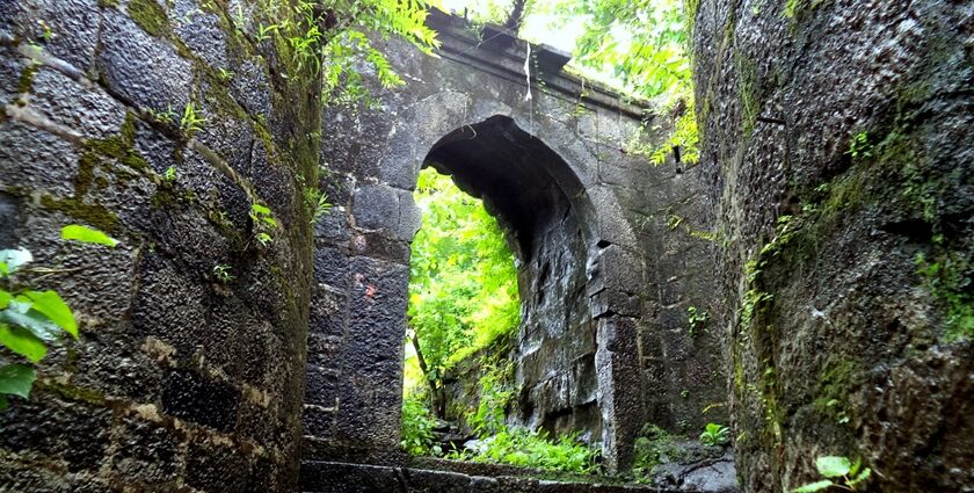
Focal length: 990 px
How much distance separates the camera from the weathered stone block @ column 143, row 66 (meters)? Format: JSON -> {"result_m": 3.911}
